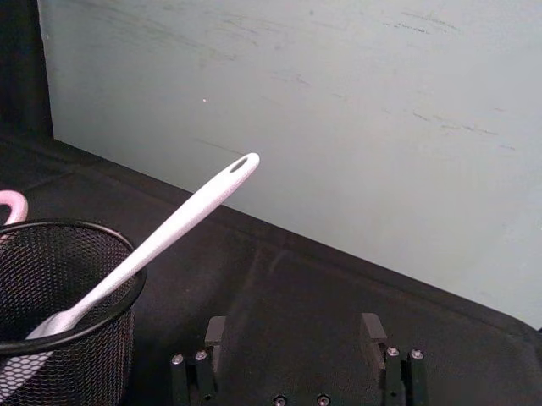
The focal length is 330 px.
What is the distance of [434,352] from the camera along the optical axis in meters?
0.315

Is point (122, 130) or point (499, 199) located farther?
point (122, 130)

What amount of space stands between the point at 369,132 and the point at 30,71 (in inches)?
30.04

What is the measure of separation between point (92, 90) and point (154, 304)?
0.688m

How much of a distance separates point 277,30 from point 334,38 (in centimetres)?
10.6

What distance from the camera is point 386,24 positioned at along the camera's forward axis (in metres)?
0.560

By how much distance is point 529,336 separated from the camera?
35.5 centimetres

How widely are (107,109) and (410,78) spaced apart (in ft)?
2.205

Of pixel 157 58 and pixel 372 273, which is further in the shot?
pixel 157 58

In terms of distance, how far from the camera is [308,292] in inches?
13.46

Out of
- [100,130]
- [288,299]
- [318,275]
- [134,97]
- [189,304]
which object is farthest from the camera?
[100,130]

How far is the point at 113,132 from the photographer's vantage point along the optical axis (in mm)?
822

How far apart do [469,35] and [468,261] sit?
43.4 cm

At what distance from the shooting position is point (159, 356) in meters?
0.261

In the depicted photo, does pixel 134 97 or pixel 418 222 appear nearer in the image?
pixel 418 222

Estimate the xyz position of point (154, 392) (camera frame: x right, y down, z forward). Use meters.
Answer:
(-0.084, 0.137, 0.239)

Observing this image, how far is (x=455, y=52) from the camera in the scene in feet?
1.797

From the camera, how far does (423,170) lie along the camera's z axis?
0.641m

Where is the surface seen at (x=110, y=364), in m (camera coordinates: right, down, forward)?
(-0.086, 0.087, 0.178)

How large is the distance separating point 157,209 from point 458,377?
0.352 m

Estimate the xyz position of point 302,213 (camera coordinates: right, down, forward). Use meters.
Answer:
(0.073, 0.023, 0.761)

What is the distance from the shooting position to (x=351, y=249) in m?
0.763

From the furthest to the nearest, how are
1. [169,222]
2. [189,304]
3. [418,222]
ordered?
[418,222]
[189,304]
[169,222]
